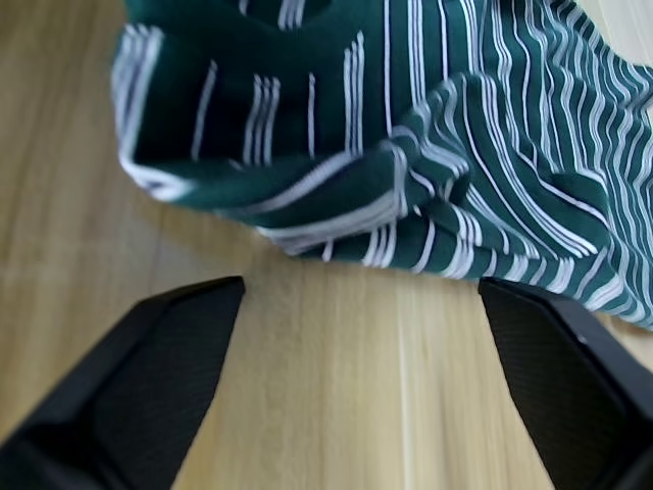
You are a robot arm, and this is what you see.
### Does the camera see the spot at pixel x=606, y=102 at a greater distance than the spot at pixel x=458, y=246?
A: Yes
B: No
A

### How much distance lies between the spot at pixel x=571, y=46 and the spot at pixel x=614, y=301, point to point?
A: 0.104 m
B: 0.691 m
C: 0.368 m
D: 0.196 m
D

### Who is nearer to the camera, the spot at pixel x=614, y=301 or the spot at pixel x=619, y=80?
A: the spot at pixel x=614, y=301
B: the spot at pixel x=619, y=80
A

### Given 0.093 m, is the spot at pixel x=176, y=302 nearer the camera than that?
A: Yes
B: No
A

### Q: distance between the spot at pixel x=606, y=102 and the spot at pixel x=458, y=246?
A: 0.226 m
B: 0.355 m
A

### How far do you reckon the spot at pixel x=132, y=262 is from the spot at pixel x=176, y=302?
A: 0.074 m
B: 0.041 m
C: 0.135 m
B

